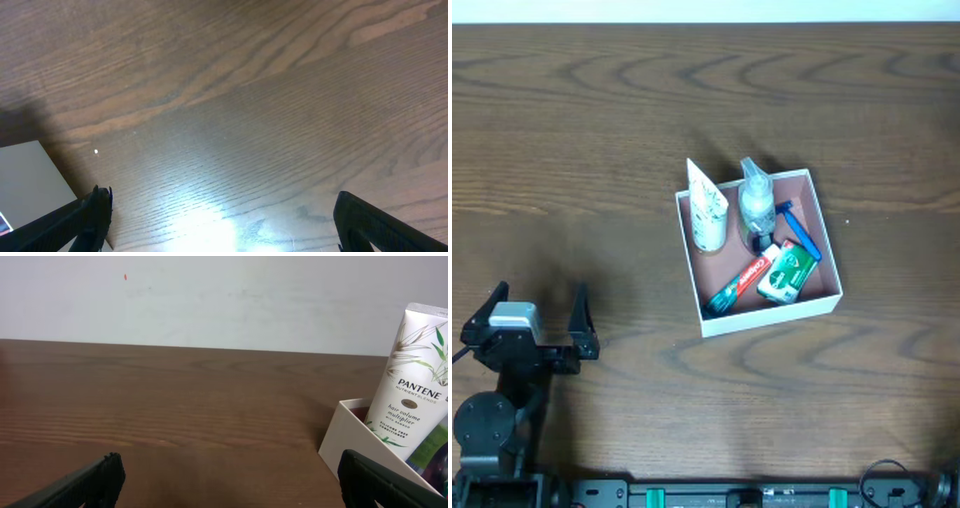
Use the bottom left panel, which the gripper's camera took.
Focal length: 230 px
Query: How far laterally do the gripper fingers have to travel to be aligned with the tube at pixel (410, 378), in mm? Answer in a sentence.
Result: Lining my fingers up with the tube at pixel (410, 378) takes a sideways move of 175 mm to the right.
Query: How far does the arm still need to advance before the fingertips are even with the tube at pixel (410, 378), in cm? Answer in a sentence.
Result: Measured along the approach axis, the fingertips are short of the tube at pixel (410, 378) by 12.2 cm.
